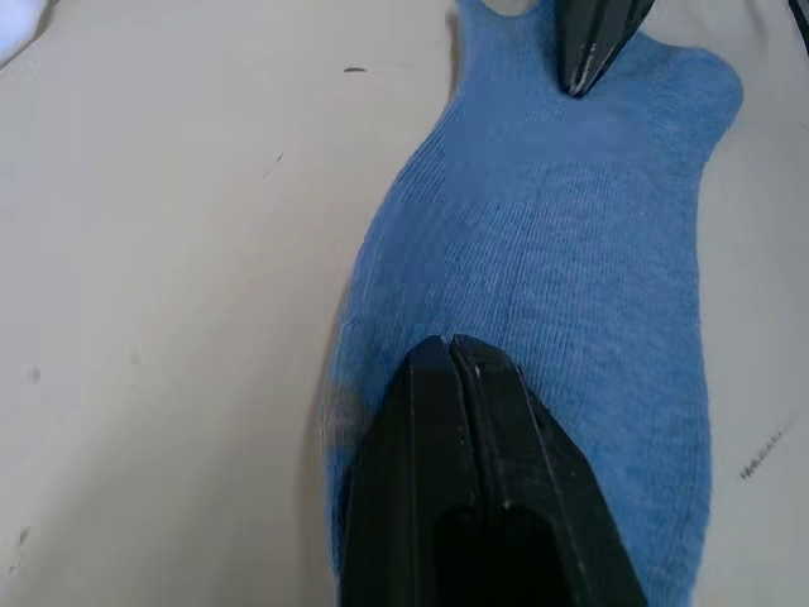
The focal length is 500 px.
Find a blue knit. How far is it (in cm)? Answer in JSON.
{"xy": [535, 230], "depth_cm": 11.4}
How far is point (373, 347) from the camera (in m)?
0.094
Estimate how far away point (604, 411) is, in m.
0.092
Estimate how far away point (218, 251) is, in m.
0.113
